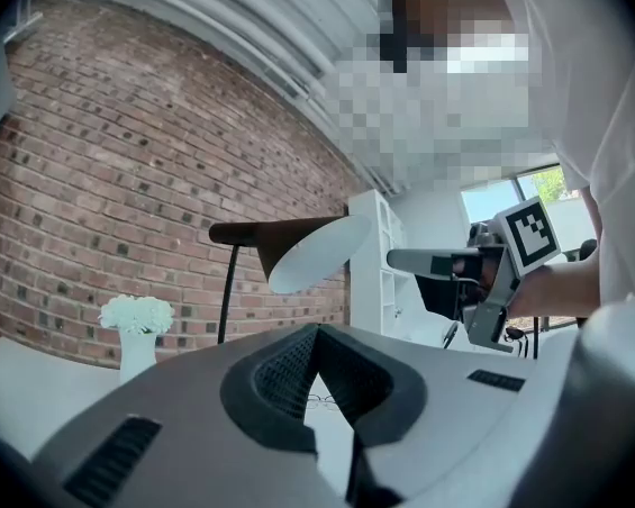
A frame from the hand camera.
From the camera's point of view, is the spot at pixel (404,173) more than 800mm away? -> Yep
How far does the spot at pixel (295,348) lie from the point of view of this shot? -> Approx. 84mm
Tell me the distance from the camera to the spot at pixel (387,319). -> Approx. 1213mm
